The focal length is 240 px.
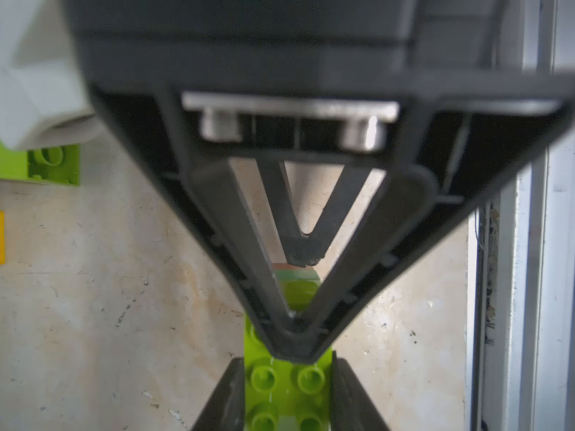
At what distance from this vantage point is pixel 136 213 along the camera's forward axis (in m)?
0.14

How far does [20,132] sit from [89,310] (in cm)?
11.7

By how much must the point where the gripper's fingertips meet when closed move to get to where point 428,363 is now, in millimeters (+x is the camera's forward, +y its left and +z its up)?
(58, -91, -32)

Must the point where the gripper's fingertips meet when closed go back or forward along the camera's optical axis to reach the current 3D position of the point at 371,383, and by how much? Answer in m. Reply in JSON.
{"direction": "forward", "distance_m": 0.056}

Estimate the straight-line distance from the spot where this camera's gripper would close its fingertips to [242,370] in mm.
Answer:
19

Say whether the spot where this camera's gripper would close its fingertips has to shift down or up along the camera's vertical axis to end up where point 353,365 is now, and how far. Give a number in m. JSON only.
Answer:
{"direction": "down", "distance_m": 0.033}

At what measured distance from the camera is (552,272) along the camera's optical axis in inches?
5.89

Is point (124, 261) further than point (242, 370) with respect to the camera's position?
Yes

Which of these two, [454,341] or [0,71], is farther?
[454,341]

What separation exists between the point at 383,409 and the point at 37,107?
0.21 m

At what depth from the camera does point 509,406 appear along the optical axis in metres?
0.15

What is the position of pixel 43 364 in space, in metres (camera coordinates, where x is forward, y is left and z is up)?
(0.143, 0.153, -0.087)

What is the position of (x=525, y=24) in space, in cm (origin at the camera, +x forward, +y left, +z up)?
(15.0, -13.8, 10.4)

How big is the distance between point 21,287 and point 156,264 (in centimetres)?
8.5

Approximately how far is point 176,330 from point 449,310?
6.70 inches

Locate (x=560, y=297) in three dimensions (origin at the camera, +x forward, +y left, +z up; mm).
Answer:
(150, -168, -47)

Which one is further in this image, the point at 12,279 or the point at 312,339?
the point at 12,279

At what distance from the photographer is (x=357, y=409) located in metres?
0.06

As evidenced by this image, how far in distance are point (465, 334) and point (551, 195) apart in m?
0.09

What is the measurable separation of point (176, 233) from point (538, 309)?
0.23 m

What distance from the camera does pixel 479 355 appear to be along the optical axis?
0.15 m

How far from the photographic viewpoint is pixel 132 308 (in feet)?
0.47

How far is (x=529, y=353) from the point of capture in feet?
0.49

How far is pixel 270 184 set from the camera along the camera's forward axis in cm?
11.0

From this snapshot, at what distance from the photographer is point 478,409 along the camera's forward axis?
153 mm
